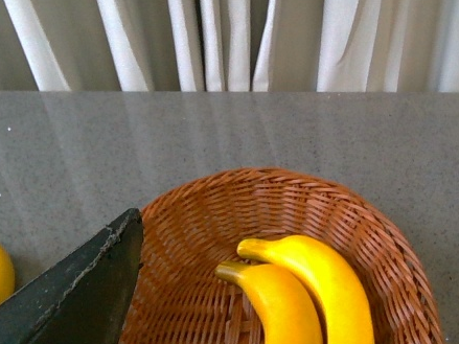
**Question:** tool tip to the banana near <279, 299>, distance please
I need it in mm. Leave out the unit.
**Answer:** 210

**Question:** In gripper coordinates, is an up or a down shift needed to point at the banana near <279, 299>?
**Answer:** down

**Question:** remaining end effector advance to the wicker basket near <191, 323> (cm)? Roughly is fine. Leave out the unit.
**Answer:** 12

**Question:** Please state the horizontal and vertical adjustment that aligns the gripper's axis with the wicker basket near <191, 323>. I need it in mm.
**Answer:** left by 76, down by 213

